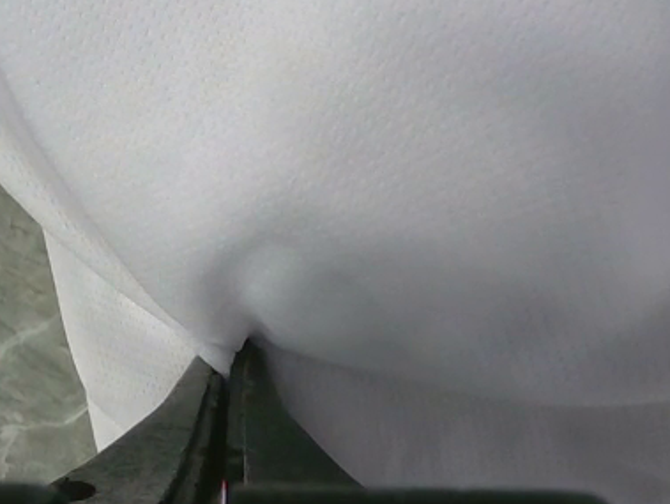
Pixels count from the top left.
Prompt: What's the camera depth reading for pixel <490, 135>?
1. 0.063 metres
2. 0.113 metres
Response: 2

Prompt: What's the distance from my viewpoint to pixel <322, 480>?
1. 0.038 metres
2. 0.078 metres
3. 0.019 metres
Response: 2

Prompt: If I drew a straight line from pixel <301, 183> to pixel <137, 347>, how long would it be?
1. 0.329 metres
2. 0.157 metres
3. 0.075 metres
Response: 3

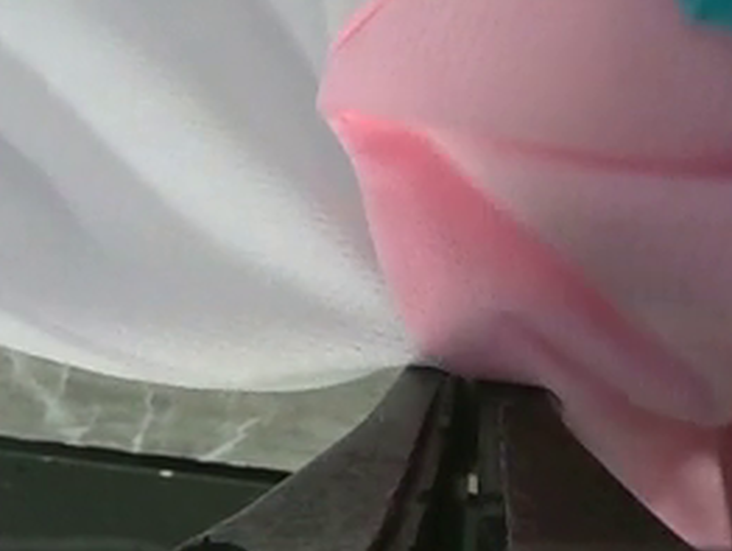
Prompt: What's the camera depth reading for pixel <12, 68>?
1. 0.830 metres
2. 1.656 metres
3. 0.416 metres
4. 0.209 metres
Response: 4

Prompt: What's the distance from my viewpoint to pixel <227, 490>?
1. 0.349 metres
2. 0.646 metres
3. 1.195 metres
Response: 1

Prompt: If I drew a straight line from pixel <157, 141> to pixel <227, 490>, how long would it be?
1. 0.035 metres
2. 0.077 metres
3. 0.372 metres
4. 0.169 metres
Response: 4

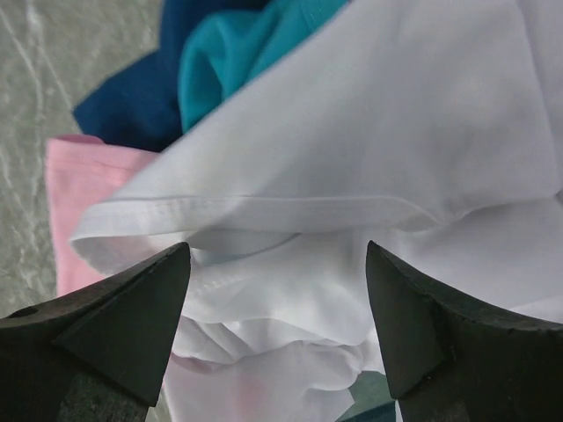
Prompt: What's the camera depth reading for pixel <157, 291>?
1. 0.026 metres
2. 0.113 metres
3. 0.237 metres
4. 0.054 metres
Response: 2

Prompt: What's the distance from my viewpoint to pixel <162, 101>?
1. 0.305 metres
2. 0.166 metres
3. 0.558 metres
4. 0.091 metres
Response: 2

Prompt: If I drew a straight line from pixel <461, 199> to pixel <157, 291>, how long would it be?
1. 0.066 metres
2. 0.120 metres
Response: 2

